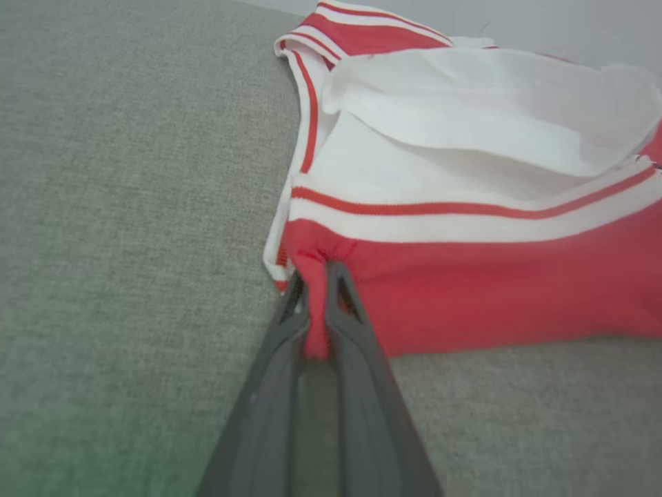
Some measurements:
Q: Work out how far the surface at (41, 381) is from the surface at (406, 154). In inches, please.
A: About 5.5 in
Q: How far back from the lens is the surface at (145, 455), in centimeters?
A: About 7.2 cm
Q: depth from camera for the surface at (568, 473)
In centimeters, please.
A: About 9.5 cm
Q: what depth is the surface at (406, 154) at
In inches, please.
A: About 5.5 in
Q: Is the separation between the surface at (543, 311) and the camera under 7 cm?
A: Nope
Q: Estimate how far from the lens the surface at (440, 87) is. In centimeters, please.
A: About 14.9 cm
